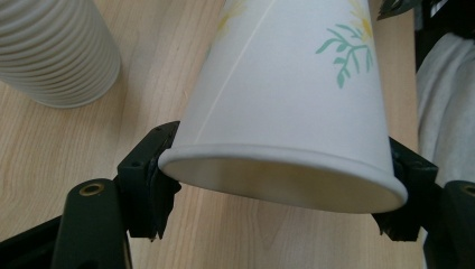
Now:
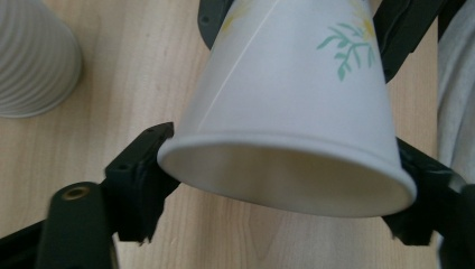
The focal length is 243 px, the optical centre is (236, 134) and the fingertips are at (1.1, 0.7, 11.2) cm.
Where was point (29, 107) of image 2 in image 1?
[72, 98]
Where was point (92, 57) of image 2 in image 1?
[129, 64]
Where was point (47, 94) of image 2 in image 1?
[91, 88]
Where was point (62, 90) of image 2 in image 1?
[101, 87]
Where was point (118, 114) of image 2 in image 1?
[147, 112]
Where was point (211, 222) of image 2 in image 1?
[223, 212]
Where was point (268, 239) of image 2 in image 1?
[273, 230]
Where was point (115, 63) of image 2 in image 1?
[148, 70]
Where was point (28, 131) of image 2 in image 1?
[68, 120]
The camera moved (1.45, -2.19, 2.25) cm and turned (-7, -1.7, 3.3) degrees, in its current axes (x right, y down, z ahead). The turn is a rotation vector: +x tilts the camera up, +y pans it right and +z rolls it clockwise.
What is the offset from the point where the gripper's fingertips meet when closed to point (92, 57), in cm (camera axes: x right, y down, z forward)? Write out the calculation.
Same point in image 1: (129, 64)
Lens distortion: small
Corrected for the turn = (129, 64) rotated by (7, 1.7, -3.3) degrees = (128, 38)
Shift in x = 128 - 92 = 36 px
Pixels from centre = 128 - 236 = -108 px
Depth = (focal length · move right - pixels from centre · move ahead) / shift = (243 · 1.45 - (-108) · 2.25) / 36 = (352.35 - (-243)) / 36 = 595.35 / 36 = 16.5 cm
Right of the camera = (x - centre x) · depth / focal length = (92 - 236) · 16.5 / 243 = -9.8 cm
Down from the camera = (y - centre y) · depth / focal length = (57 - 134) · 16.5 / 243 = -5.2 cm
From the fingertips = (right, down, depth) - fingertips = (-9.8, -5.2, 16.5) - (1.1, 0.7, 11.2) = (-10.9, -5.9, 5.3) cm
Would the fingertips close on that exact spot? no
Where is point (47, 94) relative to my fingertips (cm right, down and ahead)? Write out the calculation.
Same point in image 1: (91, 88)
Lens distortion: small
Corrected for the turn = (91, 88) rotated by (7, 1.7, -3.3) degrees = (93, 66)
Shift in x = 93 - 47 = 46 px
Pixels from centre = 93 - 236 = -143 px
Depth = (focal length · move right - pixels from centre · move ahead) / shift = (243 · 1.45 - (-143) · 2.25) / 46 = (352.35 - (-321.75)) / 46 = 674.1 / 46 = 14.7 cm
Right of the camera = (x - centre x) · depth / focal length = (47 - 236) · 14.7 / 243 = -11.4 cm
Down from the camera = (y - centre y) · depth / focal length = (94 - 134) · 14.7 / 243 = -2.4 cm
From the fingertips = (right, down, depth) - fingertips = (-11.4, -2.4, 14.7) - (1.1, 0.7, 11.2) = (-12.5, -3.1, 3.5) cm
Would the fingertips close on that exact spot? no
